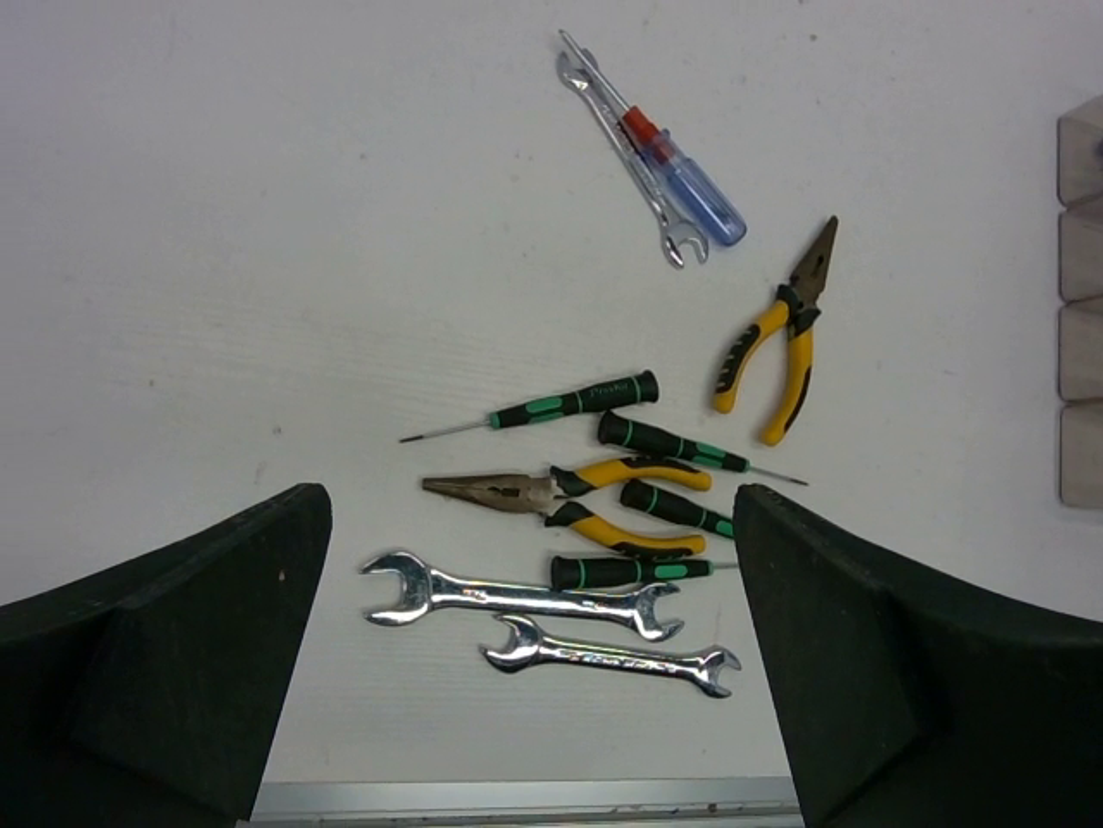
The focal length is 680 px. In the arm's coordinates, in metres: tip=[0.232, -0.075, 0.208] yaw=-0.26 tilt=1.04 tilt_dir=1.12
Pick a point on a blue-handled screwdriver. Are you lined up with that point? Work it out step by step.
Blue-handled screwdriver: at (679, 171)
Where the gripper would land if lowered straight down: (422, 502)
Error right in the picture ≈ 0.147 m
Error up in the picture ≈ 0.197 m
Picture right, in the arm's axes = (cos(yaw), sin(yaw)) = (cos(-0.26), sin(-0.26)) = (0.966, -0.257)
Picture up, in the arm's axes = (-sin(yaw), cos(yaw)) = (0.257, 0.966)
Move = error right * picture right + error up * picture up = 0.147 * (0.966, -0.257) + 0.197 * (0.257, 0.966) = (0.193, 0.153) m
New position = tip + move = (0.232, -0.075) + (0.193, 0.153) = (0.425, 0.078) m
Length of the move = sqrt(0.193^2 + 0.153^2) = 0.246 m
Lined up (within 0.02 m)? 0.246 >= 0.02, so no
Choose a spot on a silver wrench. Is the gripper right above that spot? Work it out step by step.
Silver wrench: at (679, 232)
Where the gripper would land if lowered straight down: (422, 502)
Error right in the picture ≈ 0.152 m
Error up in the picture ≈ 0.165 m
Picture right, in the arm's axes = (cos(yaw), sin(yaw)) = (cos(-0.26), sin(-0.26)) = (0.966, -0.257)
Picture up, in the arm's axes = (-sin(yaw), cos(yaw)) = (0.257, 0.966)
Move = error right * picture right + error up * picture up = 0.152 * (0.966, -0.257) + 0.165 * (0.257, 0.966) = (0.189, 0.120) m
New position = tip + move = (0.232, -0.075) + (0.189, 0.120) = (0.421, 0.045) m
Length of the move = sqrt(0.189^2 + 0.120^2) = 0.224 m
Lined up (within 0.02 m)? 0.224 >= 0.02, so no
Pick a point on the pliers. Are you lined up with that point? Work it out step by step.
Pliers: at (795, 311)
Where the gripper would land if lowered straight down: (422, 502)
Error right in the picture ≈ 0.228 m
Error up in the picture ≈ 0.119 m
Picture right, in the arm's axes = (cos(yaw), sin(yaw)) = (cos(-0.26), sin(-0.26)) = (0.966, -0.257)
Picture up, in the arm's axes = (-sin(yaw), cos(yaw)) = (0.257, 0.966)
Move = error right * picture right + error up * picture up = 0.228 * (0.966, -0.257) + 0.119 * (0.257, 0.966) = (0.251, 0.056) m
New position = tip + move = (0.232, -0.075) + (0.251, 0.056) = (0.483, -0.019) m
Length of the move = sqrt(0.251^2 + 0.056^2) = 0.257 m
Lined up (within 0.02 m)? 0.257 >= 0.02, so no
